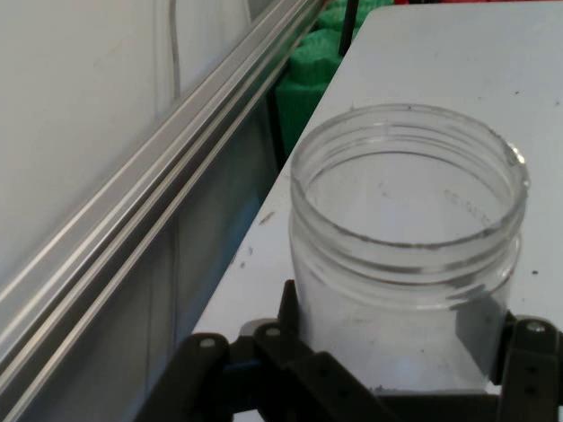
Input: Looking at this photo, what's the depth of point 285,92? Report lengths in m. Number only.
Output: 0.821
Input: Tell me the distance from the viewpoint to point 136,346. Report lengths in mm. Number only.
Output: 681
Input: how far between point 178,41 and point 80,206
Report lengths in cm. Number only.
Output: 28.2
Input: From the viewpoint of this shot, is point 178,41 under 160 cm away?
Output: yes
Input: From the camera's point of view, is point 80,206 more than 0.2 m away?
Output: yes
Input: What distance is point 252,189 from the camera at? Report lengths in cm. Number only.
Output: 97.3
